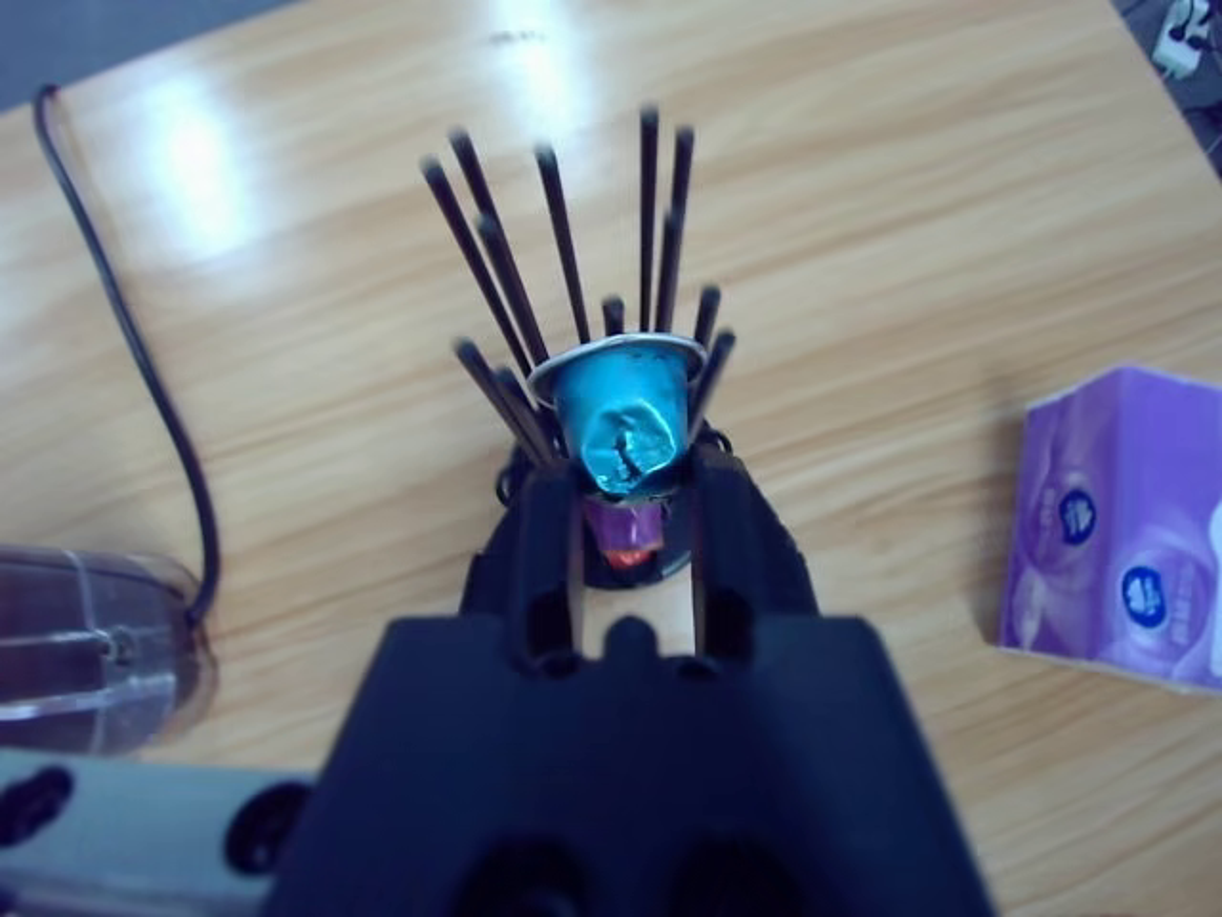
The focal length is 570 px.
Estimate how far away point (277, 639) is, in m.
0.280
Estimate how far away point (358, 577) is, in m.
0.285
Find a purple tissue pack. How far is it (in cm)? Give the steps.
Position in the image: (1127, 526)
Edges: (1108, 666), (1143, 369)
Size in the image = sqrt((1143 - 1108)^2 + (666 - 369)^2) = 299 px
Real size: about 12.0 cm
Depth = focal length * real size / size in the image = 570 * 12.0 / 299 = 22.9 cm
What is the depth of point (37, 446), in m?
0.299
